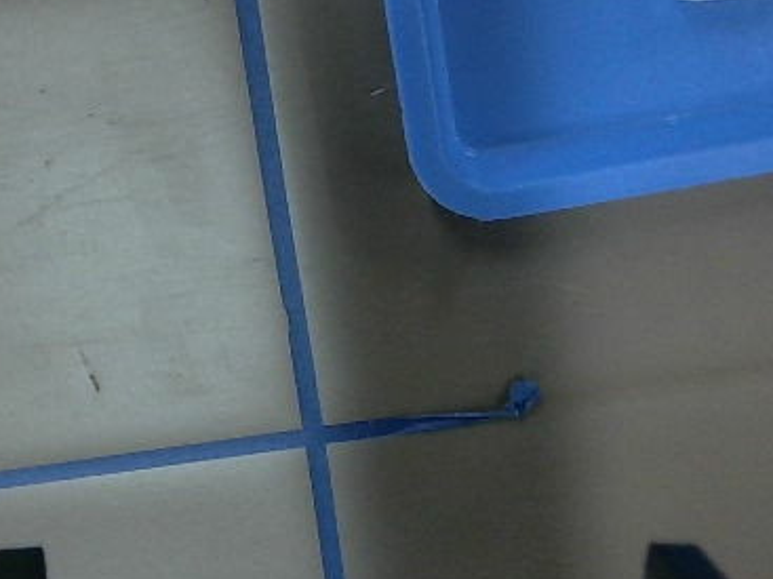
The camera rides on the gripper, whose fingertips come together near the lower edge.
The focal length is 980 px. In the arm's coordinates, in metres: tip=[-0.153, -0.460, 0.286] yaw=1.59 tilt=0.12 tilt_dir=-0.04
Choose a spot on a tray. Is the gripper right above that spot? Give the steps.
Tray: pixel (439, 118)
Going straight down, the gripper lands at: (310, 184)
Error right in the image ≈ 0.056 m
Error up in the image ≈ 0.032 m
Image right, in the arm's axes = (cos(yaw), sin(yaw)) = (cos(1.59), sin(1.59)) = (-0.019, 1.000)
Image up, in the arm's axes = (-sin(yaw), cos(yaw)) = (-1.000, -0.019)
Move = error right × image right + error up × image up = 0.056 × (-0.019, 1.000) + 0.032 × (-1.000, -0.019) = (-0.033, 0.055) m
New position = tip + move = (-0.153, -0.460) + (-0.033, 0.055) = (-0.186, -0.405) m
Distance to move = √((-0.033)² + 0.055²) = 0.064 m
Lined up (within 0.02 m)? 0.064 ≥ 0.02, so no
